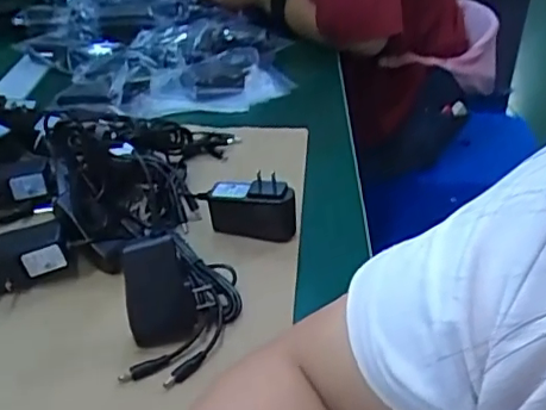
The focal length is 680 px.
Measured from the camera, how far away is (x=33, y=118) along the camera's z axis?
0.676 meters

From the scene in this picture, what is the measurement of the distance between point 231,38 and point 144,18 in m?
0.131

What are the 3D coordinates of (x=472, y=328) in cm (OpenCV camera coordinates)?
(7.3, 4.5, 24.9)

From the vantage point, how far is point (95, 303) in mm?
510

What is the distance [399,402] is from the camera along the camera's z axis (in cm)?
29.4

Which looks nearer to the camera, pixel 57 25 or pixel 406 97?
pixel 57 25

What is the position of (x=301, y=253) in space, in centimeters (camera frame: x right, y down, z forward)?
(2.3, 3.9, 55.2)

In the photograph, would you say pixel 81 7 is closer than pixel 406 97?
Yes

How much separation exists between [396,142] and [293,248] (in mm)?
612

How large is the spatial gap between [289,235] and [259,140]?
0.607 feet

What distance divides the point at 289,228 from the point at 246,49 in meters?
0.398

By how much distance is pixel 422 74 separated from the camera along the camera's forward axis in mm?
1139

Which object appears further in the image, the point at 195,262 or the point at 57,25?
the point at 57,25

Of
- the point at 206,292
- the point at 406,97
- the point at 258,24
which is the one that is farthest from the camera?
the point at 406,97

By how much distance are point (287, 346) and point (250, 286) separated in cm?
24.4

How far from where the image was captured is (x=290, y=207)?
0.561 metres

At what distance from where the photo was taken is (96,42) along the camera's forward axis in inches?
37.14

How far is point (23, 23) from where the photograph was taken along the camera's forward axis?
40.62 inches

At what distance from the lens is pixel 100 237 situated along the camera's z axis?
519 mm

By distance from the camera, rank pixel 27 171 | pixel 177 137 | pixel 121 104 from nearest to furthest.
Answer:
1. pixel 27 171
2. pixel 177 137
3. pixel 121 104

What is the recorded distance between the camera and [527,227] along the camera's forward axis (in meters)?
0.235

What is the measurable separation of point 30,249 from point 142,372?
5.37 inches

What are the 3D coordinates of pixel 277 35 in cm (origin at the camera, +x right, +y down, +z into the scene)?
(0.7, -24.4, 97.3)
